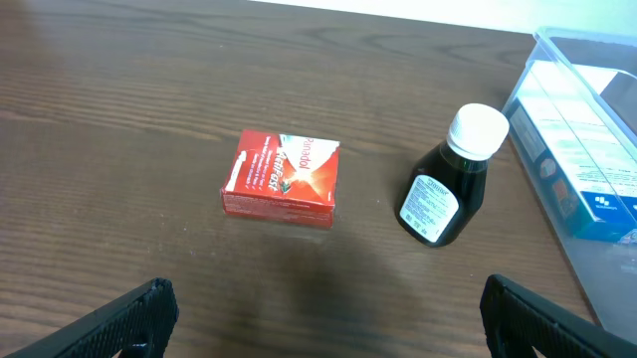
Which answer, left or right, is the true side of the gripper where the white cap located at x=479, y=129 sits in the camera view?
Right
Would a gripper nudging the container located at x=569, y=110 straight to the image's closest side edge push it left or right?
Right
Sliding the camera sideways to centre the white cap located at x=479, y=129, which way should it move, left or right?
Right
